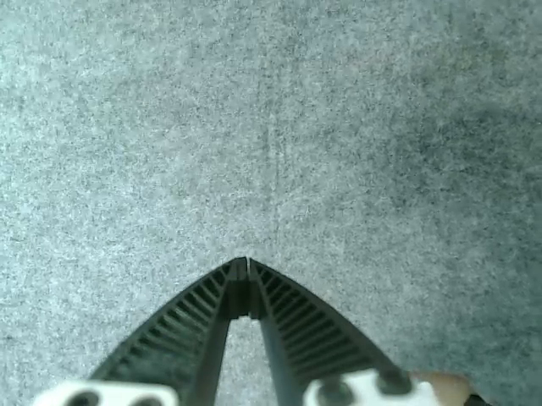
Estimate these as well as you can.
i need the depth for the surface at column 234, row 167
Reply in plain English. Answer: Maybe 26.7 cm.
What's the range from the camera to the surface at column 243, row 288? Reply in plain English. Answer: Around 11.8 cm.
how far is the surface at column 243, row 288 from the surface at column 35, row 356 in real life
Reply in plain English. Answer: It's about 27.7 cm.
